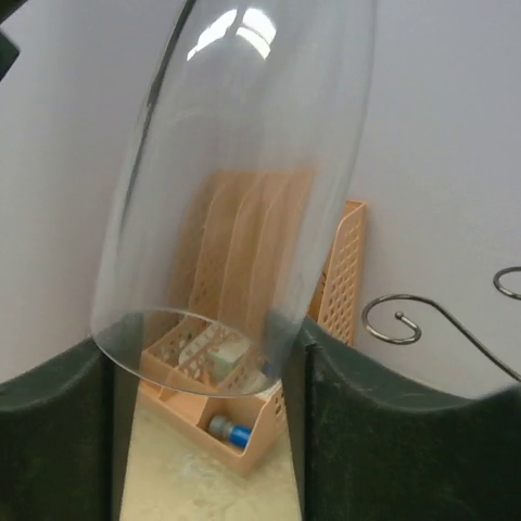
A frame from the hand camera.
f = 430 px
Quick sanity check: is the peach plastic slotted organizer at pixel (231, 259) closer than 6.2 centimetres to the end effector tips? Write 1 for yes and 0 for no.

1

